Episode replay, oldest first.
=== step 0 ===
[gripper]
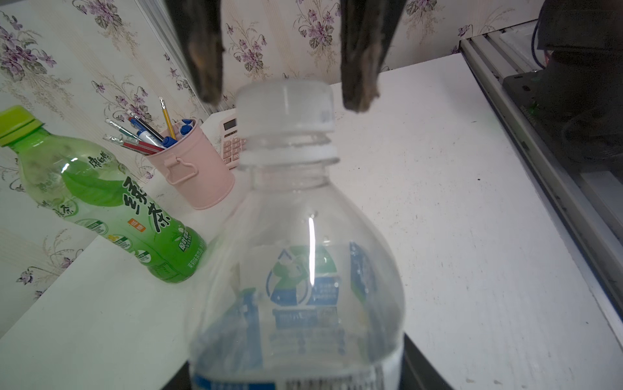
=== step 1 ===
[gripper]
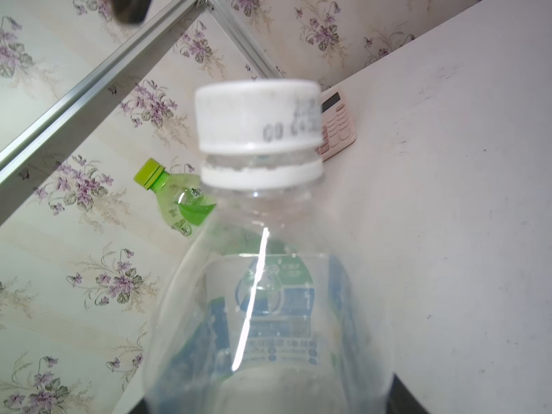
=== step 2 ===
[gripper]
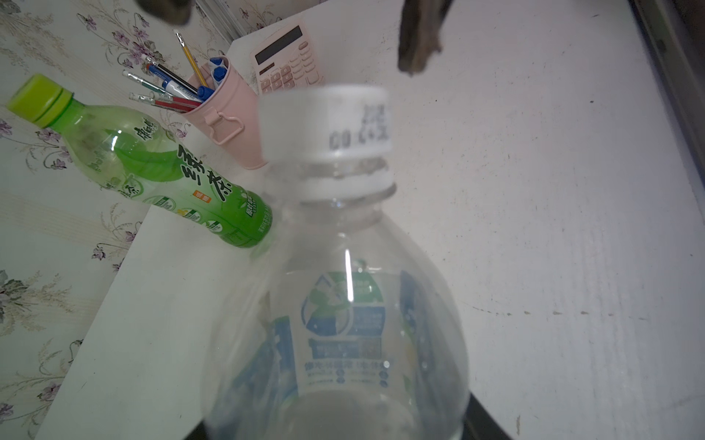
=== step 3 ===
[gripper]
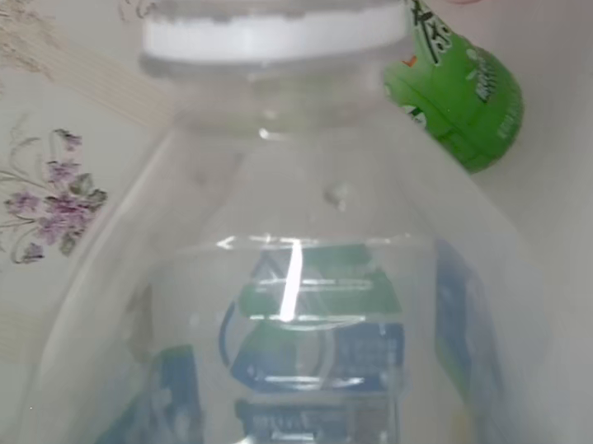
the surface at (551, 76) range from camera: 11.8 in
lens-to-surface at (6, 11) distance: 18.2 in
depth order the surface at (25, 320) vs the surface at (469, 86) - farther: the surface at (25, 320)
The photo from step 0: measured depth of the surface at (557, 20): 8.8 in
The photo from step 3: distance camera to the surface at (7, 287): 19.2 in
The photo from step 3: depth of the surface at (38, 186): 19.3 in
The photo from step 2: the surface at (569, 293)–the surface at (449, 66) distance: 10.7 in
